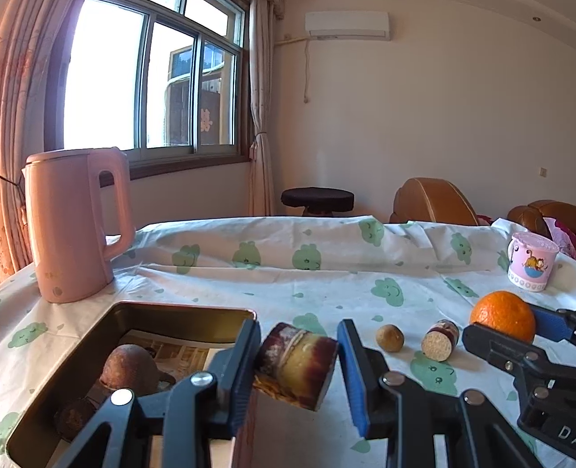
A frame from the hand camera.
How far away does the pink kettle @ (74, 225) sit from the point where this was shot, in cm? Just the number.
29.7
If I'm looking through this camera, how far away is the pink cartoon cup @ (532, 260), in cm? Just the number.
32.0
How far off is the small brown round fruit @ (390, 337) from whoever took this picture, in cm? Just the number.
23.1
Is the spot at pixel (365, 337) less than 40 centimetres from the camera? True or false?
true
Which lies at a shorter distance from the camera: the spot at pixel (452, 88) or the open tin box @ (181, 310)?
open tin box @ (181, 310)
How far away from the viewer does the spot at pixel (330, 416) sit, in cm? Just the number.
16.7
